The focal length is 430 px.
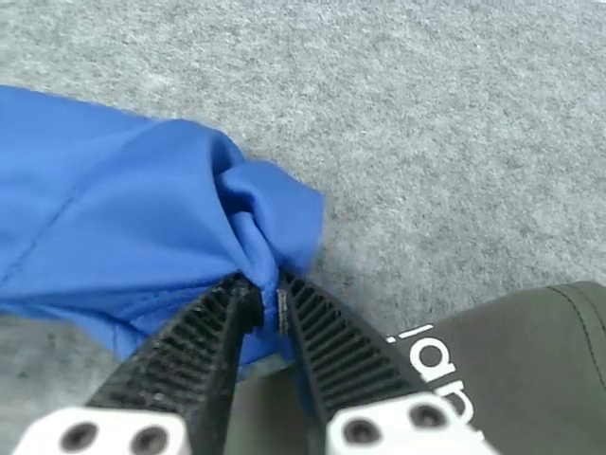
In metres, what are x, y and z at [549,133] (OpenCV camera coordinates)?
(0.132, -0.046, 0.227)

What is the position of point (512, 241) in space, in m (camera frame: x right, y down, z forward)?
(0.097, 0.009, 0.196)

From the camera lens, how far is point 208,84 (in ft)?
0.658

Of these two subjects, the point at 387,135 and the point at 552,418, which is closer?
the point at 552,418

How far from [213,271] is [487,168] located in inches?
5.81

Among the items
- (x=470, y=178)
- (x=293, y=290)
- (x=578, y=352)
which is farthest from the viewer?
(x=470, y=178)

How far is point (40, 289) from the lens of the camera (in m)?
0.128

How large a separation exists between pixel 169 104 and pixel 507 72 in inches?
7.14

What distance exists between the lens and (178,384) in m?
0.087

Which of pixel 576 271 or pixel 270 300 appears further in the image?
pixel 576 271

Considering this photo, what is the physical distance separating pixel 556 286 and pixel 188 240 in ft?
0.441

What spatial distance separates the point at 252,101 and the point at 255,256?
0.315ft

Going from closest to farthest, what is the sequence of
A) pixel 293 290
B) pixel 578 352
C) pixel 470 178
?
1. pixel 293 290
2. pixel 578 352
3. pixel 470 178

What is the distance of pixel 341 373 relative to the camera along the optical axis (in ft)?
0.296

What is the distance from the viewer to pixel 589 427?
0.466 ft

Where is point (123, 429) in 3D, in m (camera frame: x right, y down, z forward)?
(-0.029, 0.035, 0.073)

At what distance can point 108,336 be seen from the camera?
0.447 ft

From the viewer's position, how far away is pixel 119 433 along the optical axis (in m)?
0.072

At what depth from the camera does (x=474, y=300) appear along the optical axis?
0.181 meters

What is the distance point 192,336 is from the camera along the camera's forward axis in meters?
0.101

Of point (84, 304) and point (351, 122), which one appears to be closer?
point (84, 304)

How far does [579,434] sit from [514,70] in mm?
186

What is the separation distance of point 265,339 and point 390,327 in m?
0.059
